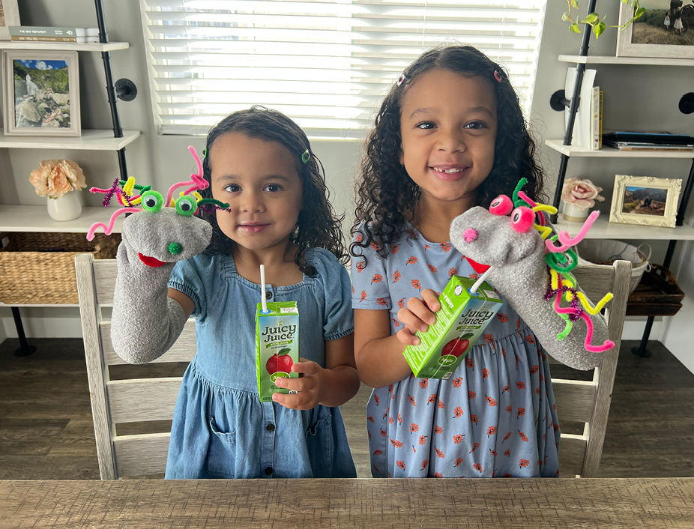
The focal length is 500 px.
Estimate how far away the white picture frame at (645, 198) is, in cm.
227.9
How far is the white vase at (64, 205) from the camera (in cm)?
208.0
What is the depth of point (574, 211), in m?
2.27
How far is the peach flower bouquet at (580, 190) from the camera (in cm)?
223.6
